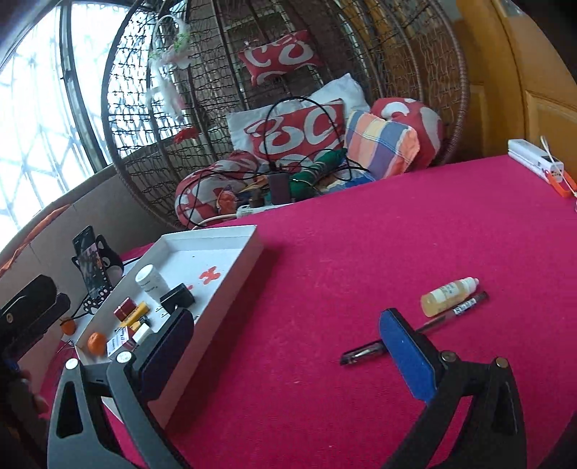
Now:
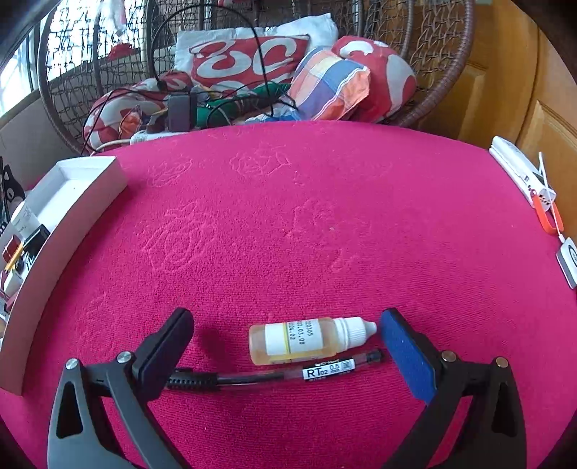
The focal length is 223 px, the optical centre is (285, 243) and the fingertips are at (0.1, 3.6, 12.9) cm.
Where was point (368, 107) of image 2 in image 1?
[420, 156]
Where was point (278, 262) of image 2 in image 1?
[415, 269]
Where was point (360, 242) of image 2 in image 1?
[453, 245]
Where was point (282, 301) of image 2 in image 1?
[427, 286]
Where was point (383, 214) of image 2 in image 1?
[460, 226]
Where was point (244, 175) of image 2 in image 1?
[364, 224]
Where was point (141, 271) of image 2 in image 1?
[324, 298]
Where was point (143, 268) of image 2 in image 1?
[326, 296]
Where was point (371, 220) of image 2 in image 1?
[455, 232]
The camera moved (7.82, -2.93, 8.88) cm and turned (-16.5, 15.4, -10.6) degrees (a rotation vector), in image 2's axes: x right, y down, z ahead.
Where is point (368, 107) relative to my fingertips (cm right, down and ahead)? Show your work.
Same point in image 1: (420, 156)
Lens distortion: too large to triangulate
Depth ≈ 23.9 cm
Right of the camera ≈ 10.9 cm
Down from the camera ≈ -18.0 cm
From the fingertips = (right, down, depth) - fingertips = (10.9, -18.0, 23.9) - (0.1, 3.6, 12.9) = (10.8, -21.6, 11.0) cm
Is that point where the fingertips would close? no
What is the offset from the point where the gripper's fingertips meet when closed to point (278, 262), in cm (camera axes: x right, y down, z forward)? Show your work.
Same point in image 1: (415, 269)
Lens distortion: too large to triangulate
Depth ≈ 13.8 cm
Right of the camera = (x - centre x) · depth / focal length = (278 - 285) · 13.8 / 223 = -0.4 cm
Down from the camera = (y - centre y) · depth / focal length = (262 - 243) · 13.8 / 223 = 1.2 cm
From the fingertips = (right, down, depth) - fingertips = (-0.4, 1.2, 13.8) - (0.1, 3.6, 12.9) = (-0.5, -2.4, 0.9) cm
Is that point where the fingertips would close? no
